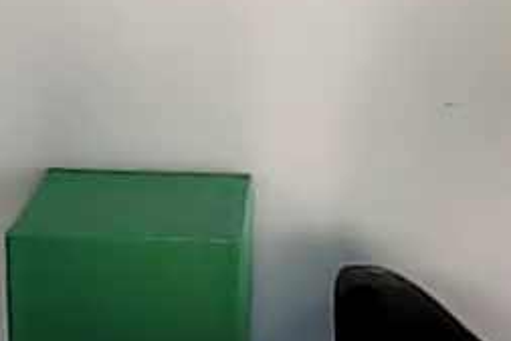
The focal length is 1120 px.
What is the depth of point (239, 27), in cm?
10.9
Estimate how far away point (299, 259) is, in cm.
11.1
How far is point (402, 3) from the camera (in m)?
0.108
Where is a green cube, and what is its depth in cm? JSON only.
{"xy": [128, 263], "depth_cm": 9.3}
